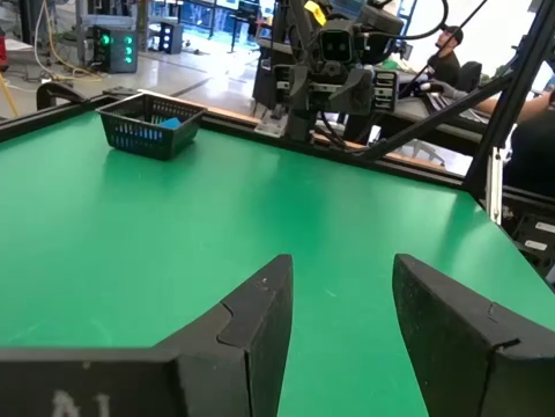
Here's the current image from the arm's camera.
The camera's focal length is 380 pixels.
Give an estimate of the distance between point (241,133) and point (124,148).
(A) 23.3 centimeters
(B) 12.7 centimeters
A
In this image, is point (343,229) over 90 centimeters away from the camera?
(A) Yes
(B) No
B
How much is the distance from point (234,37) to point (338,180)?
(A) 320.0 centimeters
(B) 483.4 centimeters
B
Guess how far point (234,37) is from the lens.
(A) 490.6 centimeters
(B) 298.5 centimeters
A
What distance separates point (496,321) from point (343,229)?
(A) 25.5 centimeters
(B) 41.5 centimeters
B
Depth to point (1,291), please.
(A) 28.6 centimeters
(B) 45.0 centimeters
A
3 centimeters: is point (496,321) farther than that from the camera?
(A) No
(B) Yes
B
